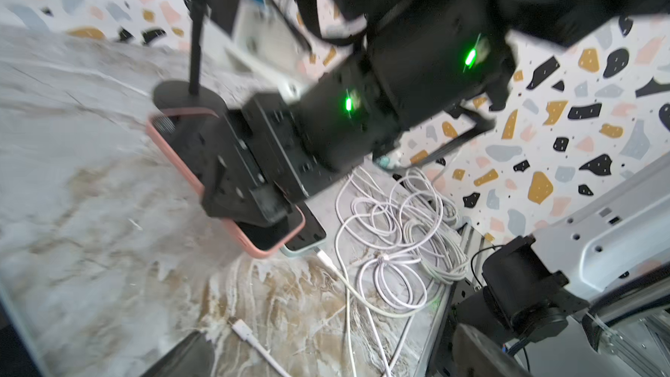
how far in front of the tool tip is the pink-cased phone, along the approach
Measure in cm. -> 10.1cm.
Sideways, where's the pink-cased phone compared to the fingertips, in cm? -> Left by 7.5cm.
